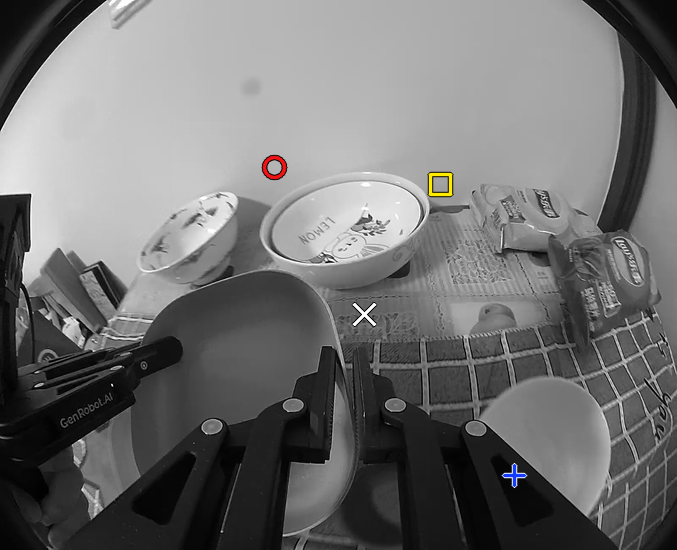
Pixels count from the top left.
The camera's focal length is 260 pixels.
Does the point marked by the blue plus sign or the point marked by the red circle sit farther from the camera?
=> the point marked by the red circle
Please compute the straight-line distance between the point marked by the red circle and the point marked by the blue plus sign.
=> ~42.0cm
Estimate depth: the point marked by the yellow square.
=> ~35.7cm
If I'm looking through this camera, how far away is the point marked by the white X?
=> ~26.0cm
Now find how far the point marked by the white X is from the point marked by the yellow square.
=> ~24.4cm
